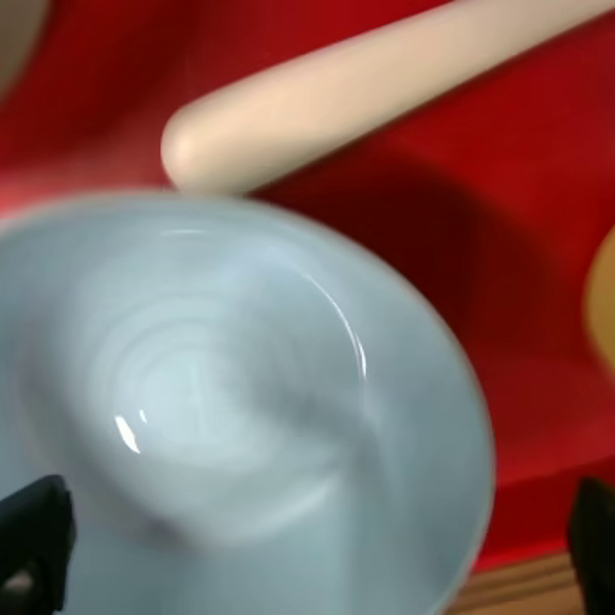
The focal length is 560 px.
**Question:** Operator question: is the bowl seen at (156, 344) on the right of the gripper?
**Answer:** no

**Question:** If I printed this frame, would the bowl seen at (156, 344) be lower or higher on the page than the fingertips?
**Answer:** higher

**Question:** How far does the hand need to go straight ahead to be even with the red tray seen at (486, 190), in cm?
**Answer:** ~6.2 centimetres

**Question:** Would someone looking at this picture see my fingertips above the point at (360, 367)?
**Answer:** no

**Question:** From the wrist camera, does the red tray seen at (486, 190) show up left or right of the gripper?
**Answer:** right

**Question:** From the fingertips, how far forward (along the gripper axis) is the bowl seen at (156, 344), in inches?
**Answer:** ~1.8 inches

